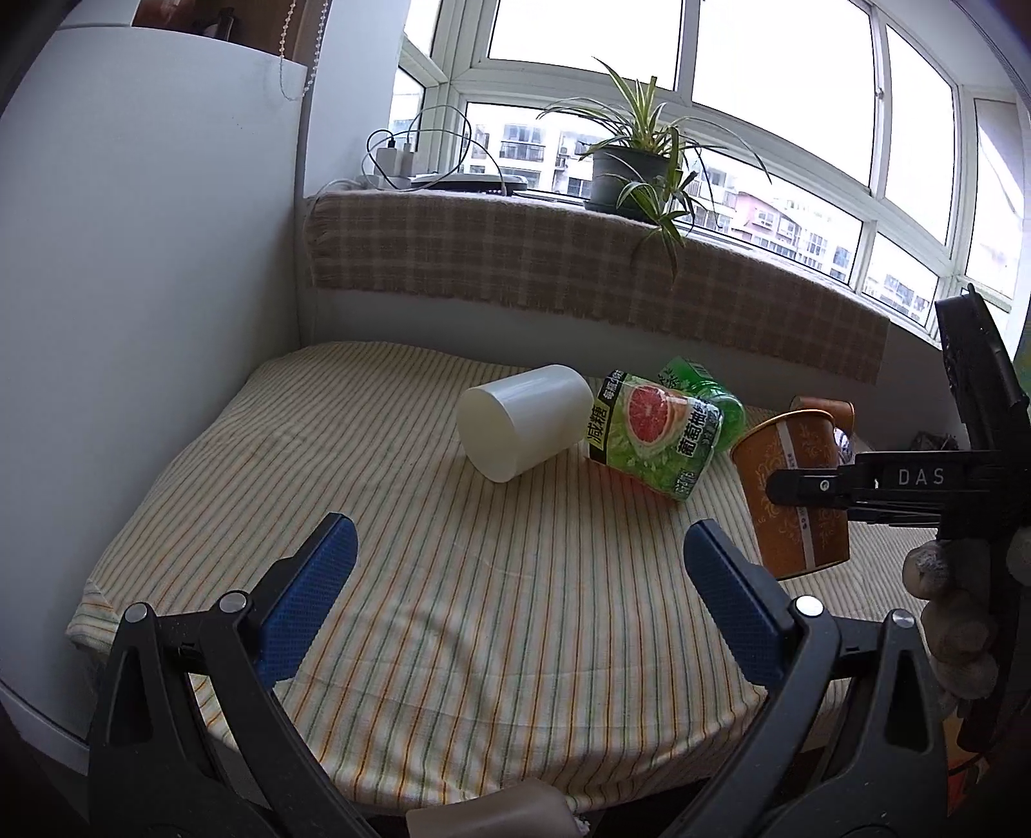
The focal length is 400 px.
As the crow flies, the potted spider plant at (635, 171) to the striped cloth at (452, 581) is 54.8 centimetres.
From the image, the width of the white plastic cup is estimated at 6.7 centimetres.
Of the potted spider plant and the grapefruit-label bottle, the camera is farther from the potted spider plant.
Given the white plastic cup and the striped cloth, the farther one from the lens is the white plastic cup.
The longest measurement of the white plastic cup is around 10.7 centimetres.
